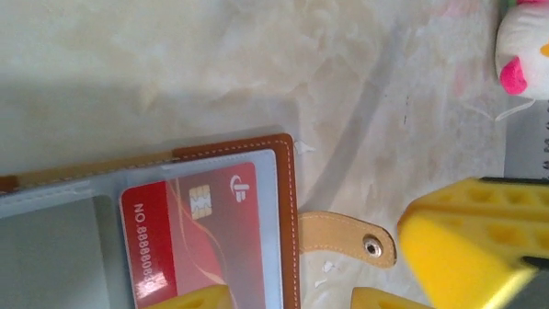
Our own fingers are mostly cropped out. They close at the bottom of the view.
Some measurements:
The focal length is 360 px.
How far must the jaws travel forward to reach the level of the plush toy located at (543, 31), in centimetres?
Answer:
31.3cm
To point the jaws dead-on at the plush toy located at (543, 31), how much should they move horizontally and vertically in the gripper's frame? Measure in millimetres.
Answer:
right 250mm and up 42mm
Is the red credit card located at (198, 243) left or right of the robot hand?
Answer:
left
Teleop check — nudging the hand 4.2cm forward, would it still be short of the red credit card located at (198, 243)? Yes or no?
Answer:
no
